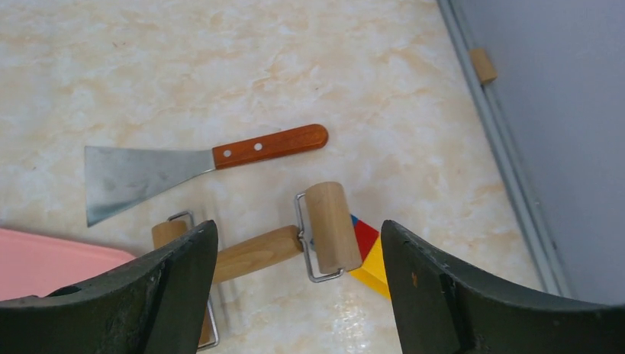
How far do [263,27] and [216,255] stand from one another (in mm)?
331

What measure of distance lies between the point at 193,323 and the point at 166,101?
0.296m

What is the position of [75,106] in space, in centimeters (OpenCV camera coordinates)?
(-24.9, -7.4, 34.0)

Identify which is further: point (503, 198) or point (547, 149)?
point (547, 149)

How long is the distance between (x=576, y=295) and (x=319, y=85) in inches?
14.57

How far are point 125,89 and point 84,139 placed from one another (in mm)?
68

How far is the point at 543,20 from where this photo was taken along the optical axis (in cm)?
35.6

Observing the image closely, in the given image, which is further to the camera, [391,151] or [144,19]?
[144,19]

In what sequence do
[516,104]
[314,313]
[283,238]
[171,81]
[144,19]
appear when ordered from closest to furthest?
[283,238] → [314,313] → [171,81] → [144,19] → [516,104]

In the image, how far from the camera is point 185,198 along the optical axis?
0.318 m

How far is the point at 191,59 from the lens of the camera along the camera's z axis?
14.57 inches

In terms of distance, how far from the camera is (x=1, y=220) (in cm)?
29.7

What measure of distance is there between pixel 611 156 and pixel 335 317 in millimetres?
297

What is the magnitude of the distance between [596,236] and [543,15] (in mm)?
238

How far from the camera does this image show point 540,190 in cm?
39.2

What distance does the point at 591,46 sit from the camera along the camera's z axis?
0.311m

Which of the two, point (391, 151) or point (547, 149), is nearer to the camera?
point (391, 151)

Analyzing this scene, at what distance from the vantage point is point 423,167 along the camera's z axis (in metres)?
0.350

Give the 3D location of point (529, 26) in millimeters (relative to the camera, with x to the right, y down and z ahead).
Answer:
(246, -171, 375)

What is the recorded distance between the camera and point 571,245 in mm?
361

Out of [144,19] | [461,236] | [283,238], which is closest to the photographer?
[283,238]

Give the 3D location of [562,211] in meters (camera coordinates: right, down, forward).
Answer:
(0.279, 0.039, 0.367)

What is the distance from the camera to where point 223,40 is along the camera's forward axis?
382mm
